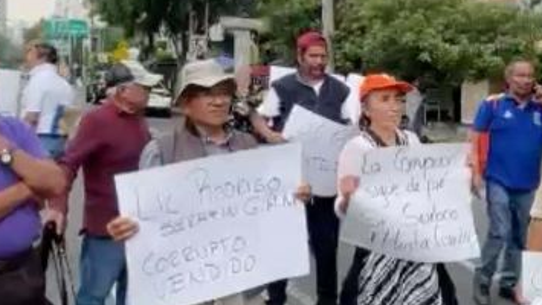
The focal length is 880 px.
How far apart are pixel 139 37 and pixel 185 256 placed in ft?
131

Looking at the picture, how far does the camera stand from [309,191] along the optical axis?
148 inches

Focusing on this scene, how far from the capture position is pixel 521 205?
632 cm

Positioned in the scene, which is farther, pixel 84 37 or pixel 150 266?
pixel 84 37

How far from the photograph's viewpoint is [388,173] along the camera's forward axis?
3973mm

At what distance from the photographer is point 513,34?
17195mm

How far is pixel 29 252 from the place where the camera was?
10.3 feet

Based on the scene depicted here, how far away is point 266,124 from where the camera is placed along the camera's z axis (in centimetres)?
575

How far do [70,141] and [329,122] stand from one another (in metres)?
1.65

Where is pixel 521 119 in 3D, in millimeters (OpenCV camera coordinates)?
(1779, -233, 6176)

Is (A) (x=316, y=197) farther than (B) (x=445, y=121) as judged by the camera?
No

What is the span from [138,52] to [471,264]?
4302 cm

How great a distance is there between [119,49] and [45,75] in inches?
1265

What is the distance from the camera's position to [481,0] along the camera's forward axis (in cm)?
1845

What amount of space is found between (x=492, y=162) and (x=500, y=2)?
13449 mm

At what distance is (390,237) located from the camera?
3950 mm

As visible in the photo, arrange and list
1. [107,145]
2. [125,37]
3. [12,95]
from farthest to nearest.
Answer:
[125,37]
[12,95]
[107,145]

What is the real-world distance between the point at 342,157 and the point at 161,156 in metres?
0.87

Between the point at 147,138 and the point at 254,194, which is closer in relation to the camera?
the point at 254,194

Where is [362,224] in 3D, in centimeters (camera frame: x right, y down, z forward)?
(41, 33, 397)

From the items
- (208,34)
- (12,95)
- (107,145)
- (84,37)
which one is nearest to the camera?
(107,145)

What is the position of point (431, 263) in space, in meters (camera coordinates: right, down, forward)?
(0.73, 0.51, 4.02)

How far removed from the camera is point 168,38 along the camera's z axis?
135 ft
